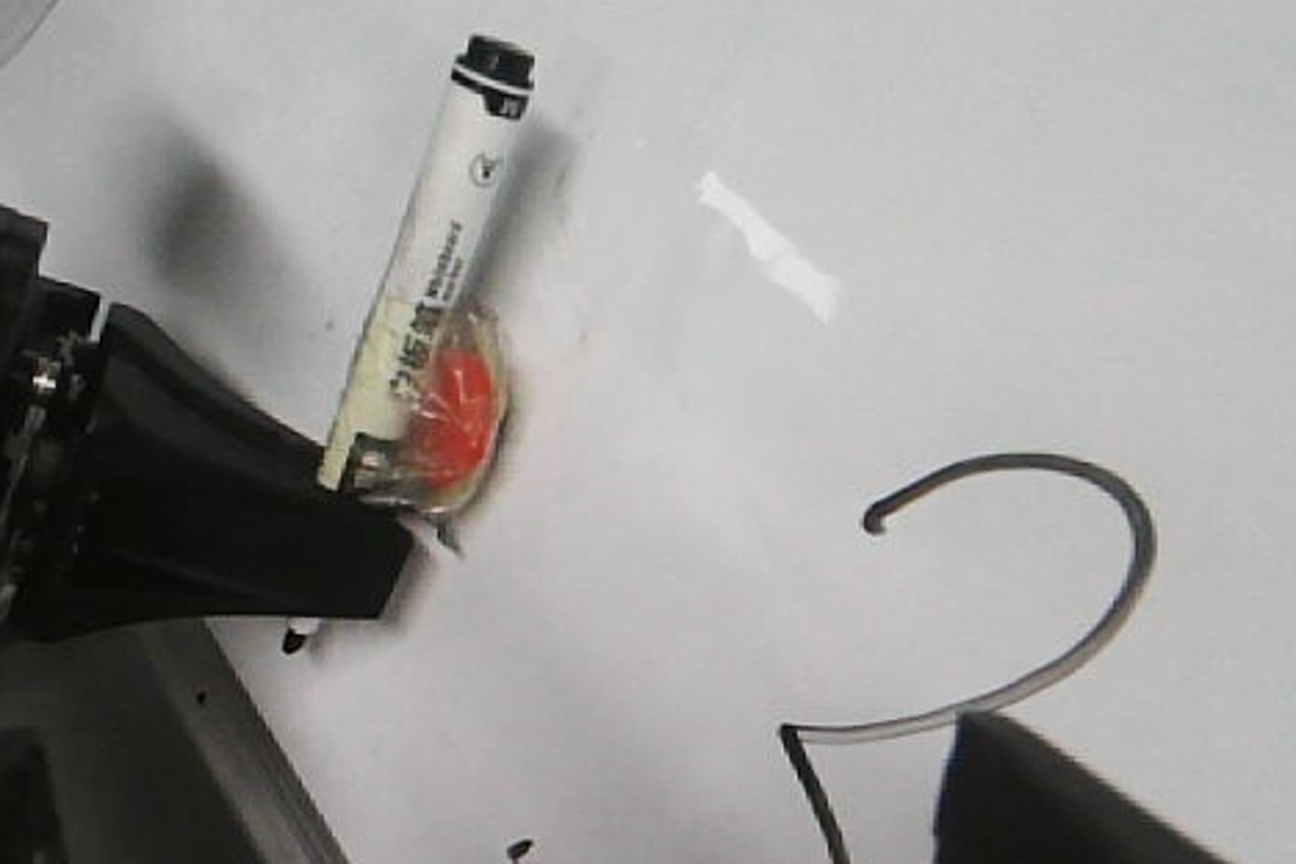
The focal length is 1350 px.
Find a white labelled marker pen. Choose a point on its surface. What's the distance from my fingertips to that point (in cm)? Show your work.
Where the fingertips would meet: pixel (517, 821), depth: about 11.7 cm
White labelled marker pen: pixel (488, 78), depth: about 25.1 cm
Forward = object depth - fingertip depth = 25.1 - 11.7 = 13.4 cm
Right of the fingertips: about -0.4 cm
Down from the fingertips: about -10.1 cm
Total distance = sqrt(forward^2 + right^2 + down^2) = sqrt(13.4^2 + (-0.4)^2 + (-10.1)^2) = 16.8 cm
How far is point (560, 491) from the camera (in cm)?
27.5
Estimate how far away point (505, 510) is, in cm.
28.4
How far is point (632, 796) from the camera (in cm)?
25.8
